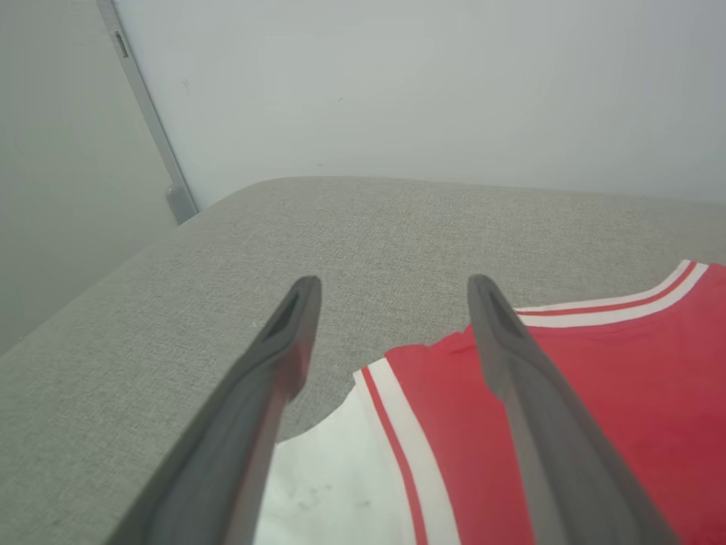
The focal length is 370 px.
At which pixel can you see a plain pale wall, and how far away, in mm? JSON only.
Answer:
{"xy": [456, 76], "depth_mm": 494}

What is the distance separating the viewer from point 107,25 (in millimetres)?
628

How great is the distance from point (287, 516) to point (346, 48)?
0.566 meters

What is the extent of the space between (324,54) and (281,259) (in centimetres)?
39.7

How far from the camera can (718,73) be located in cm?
37.0

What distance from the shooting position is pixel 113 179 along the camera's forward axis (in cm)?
69.6

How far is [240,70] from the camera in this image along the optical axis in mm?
620

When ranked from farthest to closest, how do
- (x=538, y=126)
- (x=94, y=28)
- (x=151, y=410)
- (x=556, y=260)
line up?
(x=94, y=28) → (x=538, y=126) → (x=556, y=260) → (x=151, y=410)

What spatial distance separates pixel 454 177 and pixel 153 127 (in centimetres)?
58.7

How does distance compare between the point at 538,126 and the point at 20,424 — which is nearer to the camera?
the point at 20,424

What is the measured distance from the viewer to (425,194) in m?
0.381

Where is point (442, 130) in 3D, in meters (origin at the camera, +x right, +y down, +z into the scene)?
(0.118, -0.216, 0.548)

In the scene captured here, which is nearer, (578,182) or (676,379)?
(676,379)

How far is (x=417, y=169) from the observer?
0.600m

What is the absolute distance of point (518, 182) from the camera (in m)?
0.543

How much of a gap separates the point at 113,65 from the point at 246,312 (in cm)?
65.0

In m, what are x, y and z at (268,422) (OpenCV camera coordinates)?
(-0.018, 0.028, 0.073)

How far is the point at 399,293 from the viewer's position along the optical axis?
24.9 cm
